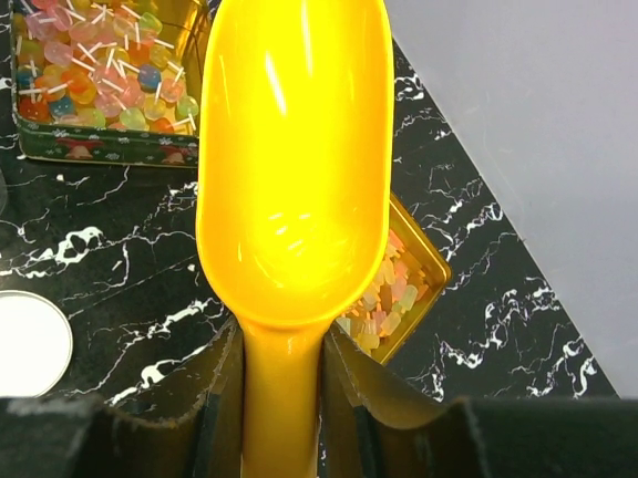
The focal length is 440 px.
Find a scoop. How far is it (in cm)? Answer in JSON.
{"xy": [299, 76], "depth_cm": 13.4}
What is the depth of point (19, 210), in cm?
35.3
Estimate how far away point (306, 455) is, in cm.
12.4
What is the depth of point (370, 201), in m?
0.130
